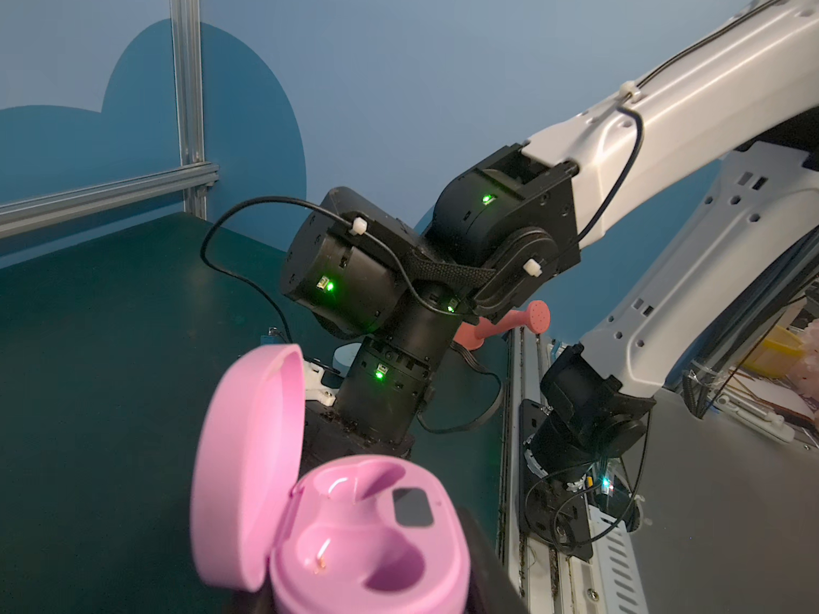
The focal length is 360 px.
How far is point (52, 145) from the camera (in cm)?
50.6
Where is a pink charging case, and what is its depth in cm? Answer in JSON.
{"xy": [355, 538], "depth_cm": 7.2}
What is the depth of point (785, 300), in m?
0.491
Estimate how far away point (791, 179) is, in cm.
24.2
